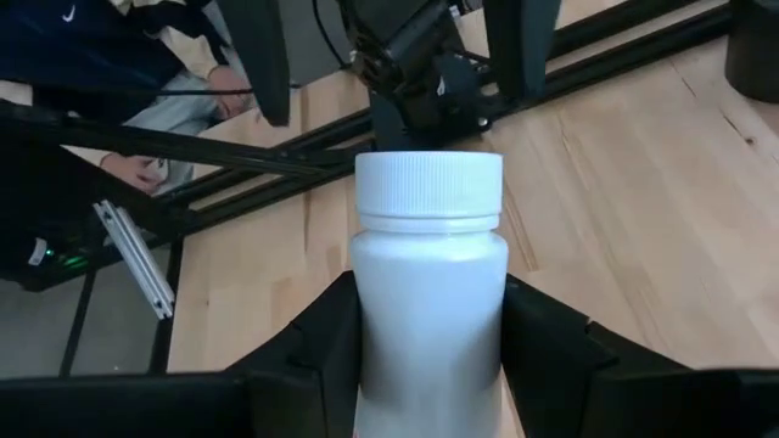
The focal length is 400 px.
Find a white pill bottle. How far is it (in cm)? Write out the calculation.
Pixel: (425, 292)
Edge pixels: (358, 294), (503, 294)
Apparent size = 503 - 358 = 145 px
True size ≈ 3.2 cm
Depth = focal length * true size / apparent size = 400 * 3.2 / 145 = 8.8 cm
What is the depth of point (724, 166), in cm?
32.3
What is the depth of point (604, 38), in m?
0.41
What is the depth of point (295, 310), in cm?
41.5
